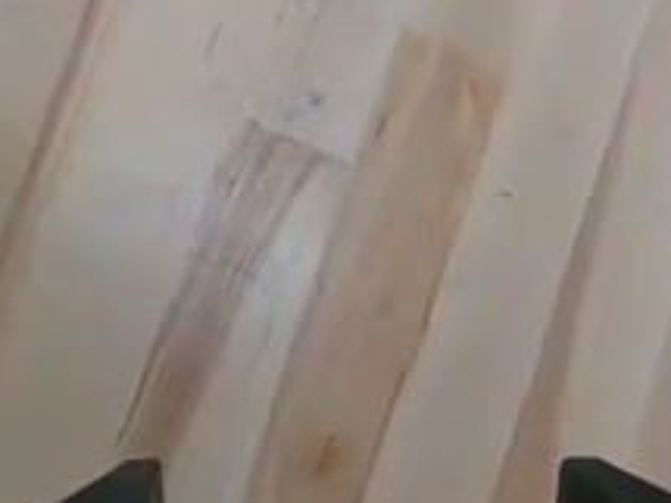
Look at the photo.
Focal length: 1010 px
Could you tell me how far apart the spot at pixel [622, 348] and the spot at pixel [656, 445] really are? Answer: I get 3.9 cm.
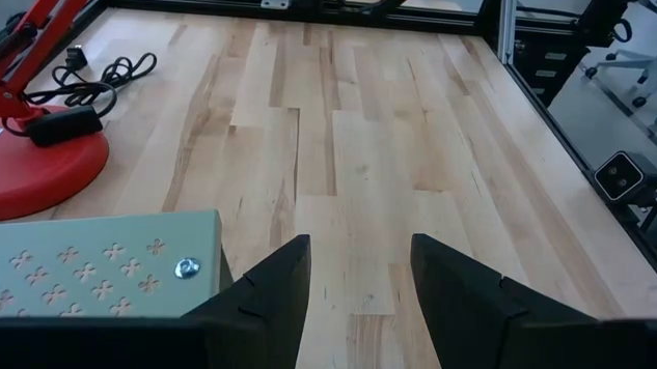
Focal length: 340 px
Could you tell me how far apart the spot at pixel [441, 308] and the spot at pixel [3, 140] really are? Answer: I get 44.4 cm.
